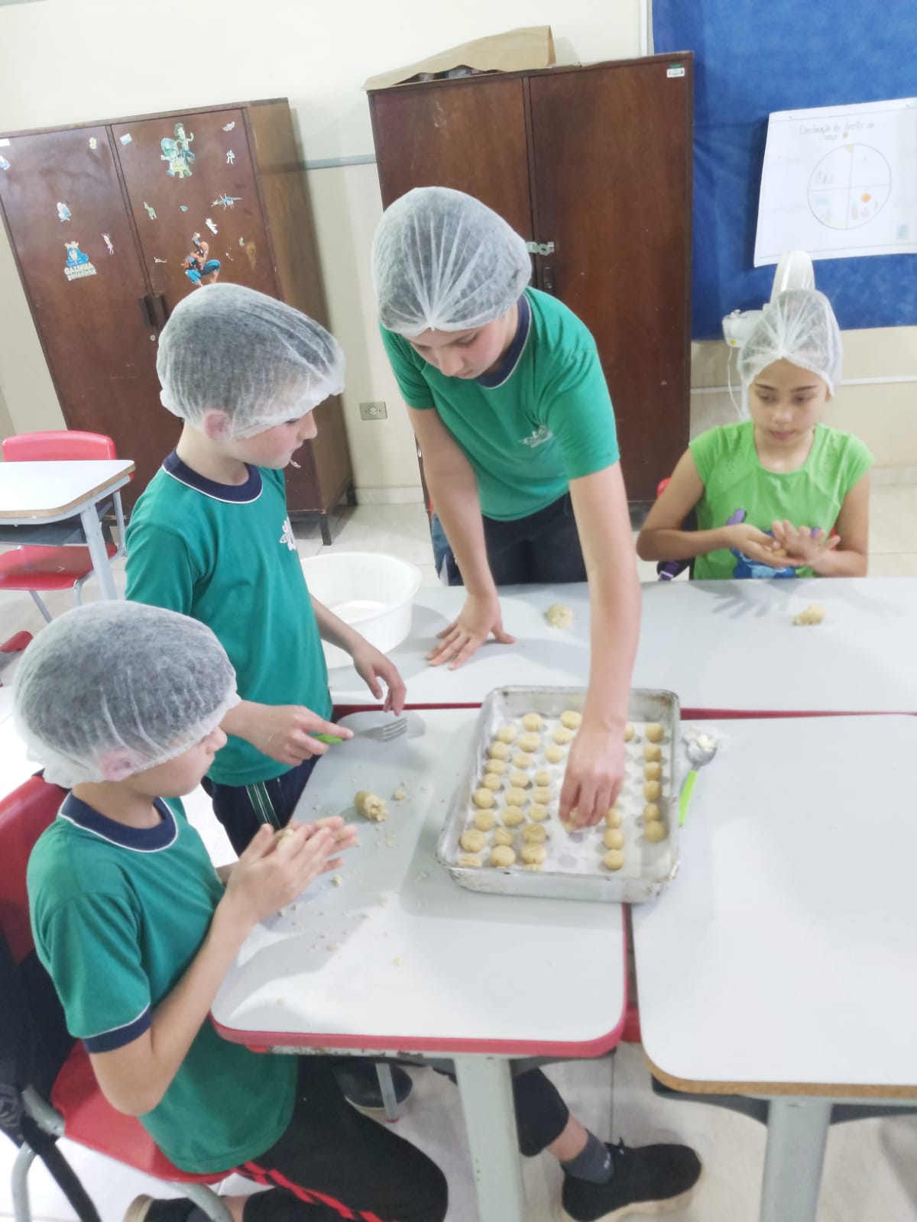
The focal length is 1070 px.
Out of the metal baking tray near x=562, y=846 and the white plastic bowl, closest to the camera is the metal baking tray.
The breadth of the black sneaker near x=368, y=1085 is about 0.09 meters.
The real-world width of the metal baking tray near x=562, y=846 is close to 0.30 meters.
